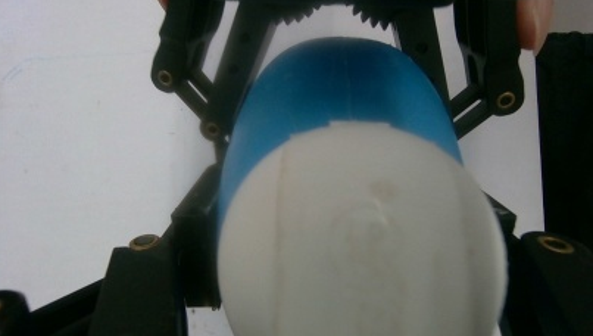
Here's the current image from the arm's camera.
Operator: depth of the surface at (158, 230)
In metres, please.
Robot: 0.278m
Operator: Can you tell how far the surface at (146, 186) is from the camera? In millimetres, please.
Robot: 282mm
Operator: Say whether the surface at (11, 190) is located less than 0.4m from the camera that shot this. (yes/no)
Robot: yes
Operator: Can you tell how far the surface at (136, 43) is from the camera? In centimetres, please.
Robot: 29.1cm
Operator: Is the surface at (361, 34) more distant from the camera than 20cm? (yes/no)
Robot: yes
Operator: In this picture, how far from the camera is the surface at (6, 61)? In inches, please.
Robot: 11.7in
